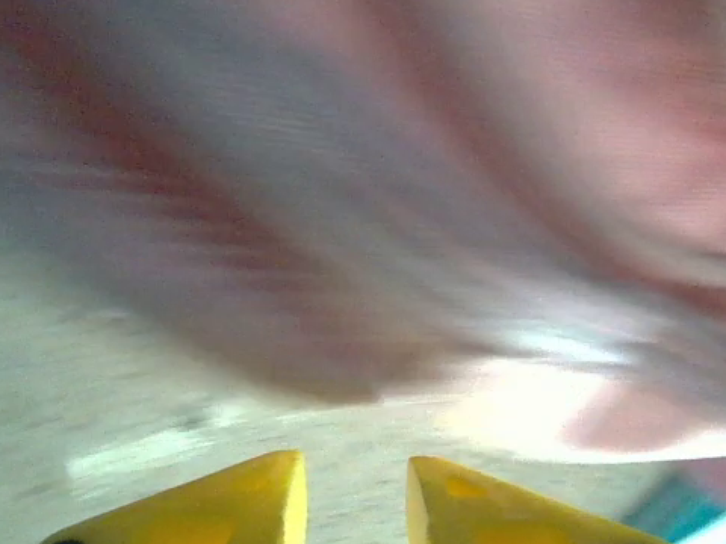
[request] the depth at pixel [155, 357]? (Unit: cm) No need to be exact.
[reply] 14 cm
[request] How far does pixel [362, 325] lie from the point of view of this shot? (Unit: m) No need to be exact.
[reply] 0.16 m
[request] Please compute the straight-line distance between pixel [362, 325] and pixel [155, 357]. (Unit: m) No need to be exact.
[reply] 0.05 m
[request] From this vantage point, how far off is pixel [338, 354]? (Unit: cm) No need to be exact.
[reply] 16 cm
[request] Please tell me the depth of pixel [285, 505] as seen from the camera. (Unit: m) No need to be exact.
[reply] 0.07 m
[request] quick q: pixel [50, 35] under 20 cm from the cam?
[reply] Yes
